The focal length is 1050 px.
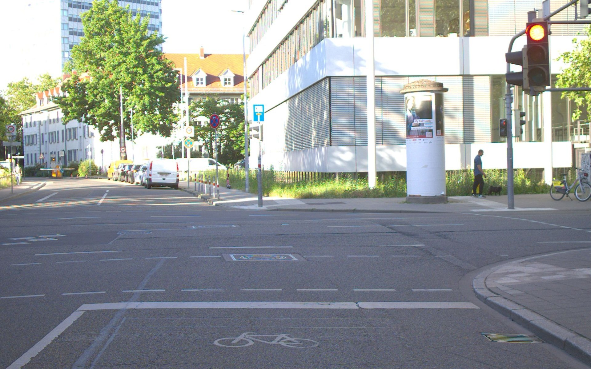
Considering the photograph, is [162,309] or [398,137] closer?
[162,309]

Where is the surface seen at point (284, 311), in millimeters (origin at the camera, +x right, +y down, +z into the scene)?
(-90, 1359, 11037)

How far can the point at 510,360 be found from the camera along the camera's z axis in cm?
861

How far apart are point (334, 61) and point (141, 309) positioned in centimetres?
3632

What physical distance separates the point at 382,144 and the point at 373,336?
111 ft

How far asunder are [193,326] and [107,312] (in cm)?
138

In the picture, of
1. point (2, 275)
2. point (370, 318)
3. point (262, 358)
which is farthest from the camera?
point (2, 275)

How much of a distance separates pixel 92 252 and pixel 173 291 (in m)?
6.23

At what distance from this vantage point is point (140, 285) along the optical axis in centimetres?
1351

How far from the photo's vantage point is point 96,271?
1514 cm

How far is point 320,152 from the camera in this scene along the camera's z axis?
174ft

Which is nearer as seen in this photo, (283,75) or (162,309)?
(162,309)

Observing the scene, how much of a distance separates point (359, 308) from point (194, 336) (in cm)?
262

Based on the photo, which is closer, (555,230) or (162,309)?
(162,309)

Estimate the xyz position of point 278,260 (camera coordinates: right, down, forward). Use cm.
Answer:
(-23, 122, 1625)

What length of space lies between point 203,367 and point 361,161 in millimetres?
39176

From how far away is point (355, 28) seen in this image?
47.9m

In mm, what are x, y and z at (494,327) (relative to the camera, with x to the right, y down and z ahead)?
(1970, 1432, 10347)

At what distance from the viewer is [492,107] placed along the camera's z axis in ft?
157

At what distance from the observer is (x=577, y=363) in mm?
8591

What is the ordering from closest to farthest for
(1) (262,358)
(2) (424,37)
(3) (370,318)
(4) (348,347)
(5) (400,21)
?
(1) (262,358)
(4) (348,347)
(3) (370,318)
(2) (424,37)
(5) (400,21)

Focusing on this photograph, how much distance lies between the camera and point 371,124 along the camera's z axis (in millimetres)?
47169

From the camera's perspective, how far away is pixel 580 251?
1803 cm
